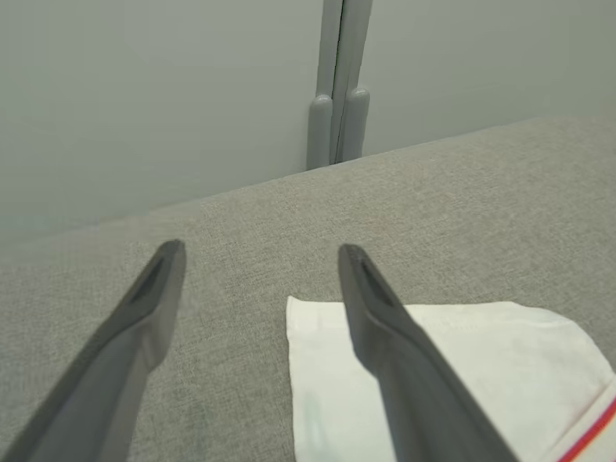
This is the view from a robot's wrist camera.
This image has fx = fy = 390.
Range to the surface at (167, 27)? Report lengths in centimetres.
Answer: 45.8 cm
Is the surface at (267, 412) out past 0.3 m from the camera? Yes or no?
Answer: no
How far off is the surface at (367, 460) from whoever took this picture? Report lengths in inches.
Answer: 6.2 in
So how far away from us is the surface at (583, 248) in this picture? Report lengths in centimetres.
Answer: 25.4 cm
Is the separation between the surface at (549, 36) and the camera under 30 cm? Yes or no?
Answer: no
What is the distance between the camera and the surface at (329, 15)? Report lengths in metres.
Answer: 0.542 m
